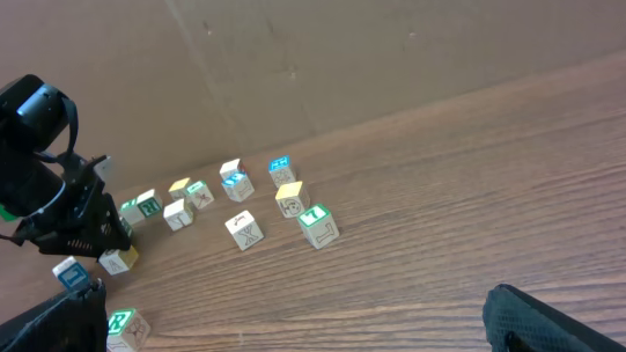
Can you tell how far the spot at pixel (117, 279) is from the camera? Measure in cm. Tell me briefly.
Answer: 49.1 centimetres.
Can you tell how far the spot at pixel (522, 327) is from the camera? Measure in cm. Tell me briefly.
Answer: 8.2 centimetres.
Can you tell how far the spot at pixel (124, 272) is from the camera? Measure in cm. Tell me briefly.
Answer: 49.8 centimetres.
